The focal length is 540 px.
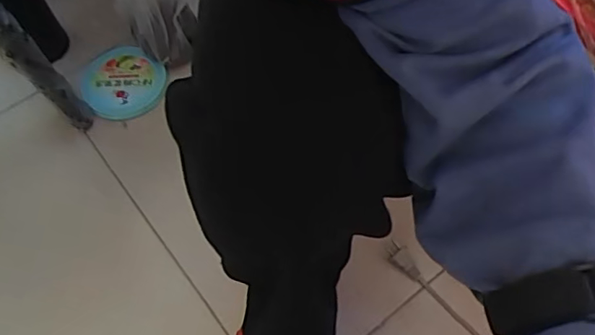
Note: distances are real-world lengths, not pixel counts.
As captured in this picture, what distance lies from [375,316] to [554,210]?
0.430 m

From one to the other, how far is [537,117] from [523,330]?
11.2cm

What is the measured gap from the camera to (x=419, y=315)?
66.7 cm

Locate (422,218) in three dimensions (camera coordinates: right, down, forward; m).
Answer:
(0.071, 0.029, 0.309)

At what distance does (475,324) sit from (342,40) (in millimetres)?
372

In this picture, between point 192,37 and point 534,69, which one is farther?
point 192,37

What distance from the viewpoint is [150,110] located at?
81.8cm

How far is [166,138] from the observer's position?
804mm

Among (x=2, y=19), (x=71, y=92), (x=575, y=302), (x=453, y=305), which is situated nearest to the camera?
(x=575, y=302)

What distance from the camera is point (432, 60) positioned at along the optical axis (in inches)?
10.82

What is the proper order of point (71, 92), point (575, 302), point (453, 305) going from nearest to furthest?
1. point (575, 302)
2. point (453, 305)
3. point (71, 92)

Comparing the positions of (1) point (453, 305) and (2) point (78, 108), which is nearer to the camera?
(1) point (453, 305)

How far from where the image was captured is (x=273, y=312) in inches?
20.41

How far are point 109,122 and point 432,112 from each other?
63.3cm

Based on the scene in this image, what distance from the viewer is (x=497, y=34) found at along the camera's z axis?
0.905ft

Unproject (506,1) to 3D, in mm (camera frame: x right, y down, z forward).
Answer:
(105, -83, 272)

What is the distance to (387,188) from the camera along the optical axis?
597 mm

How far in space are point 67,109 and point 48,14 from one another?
0.564 ft

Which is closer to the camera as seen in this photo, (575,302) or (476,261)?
(575,302)

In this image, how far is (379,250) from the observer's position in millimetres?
688

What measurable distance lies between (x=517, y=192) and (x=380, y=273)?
0.418m

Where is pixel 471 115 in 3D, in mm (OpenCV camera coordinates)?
(87, -26, 272)

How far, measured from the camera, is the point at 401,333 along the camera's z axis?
0.658m
